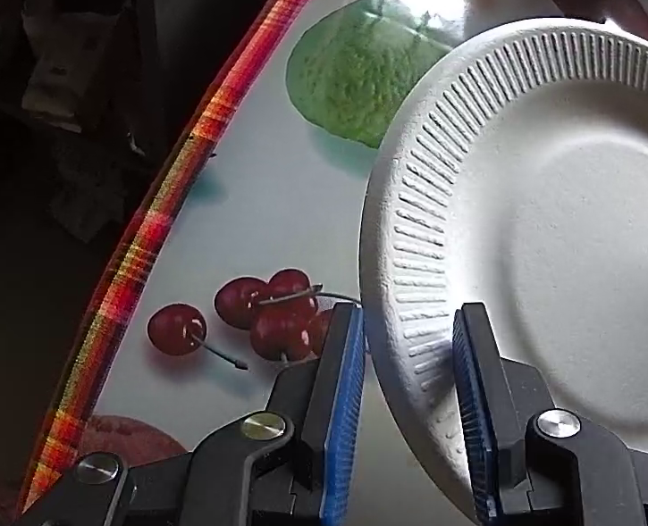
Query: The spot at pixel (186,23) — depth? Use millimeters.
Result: 365 mm
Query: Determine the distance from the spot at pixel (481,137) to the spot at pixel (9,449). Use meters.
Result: 0.783 m
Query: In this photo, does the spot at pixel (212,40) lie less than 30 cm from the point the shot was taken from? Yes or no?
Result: No
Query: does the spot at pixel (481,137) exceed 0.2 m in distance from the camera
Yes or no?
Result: No
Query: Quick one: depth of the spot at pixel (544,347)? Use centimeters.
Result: 13.8 cm
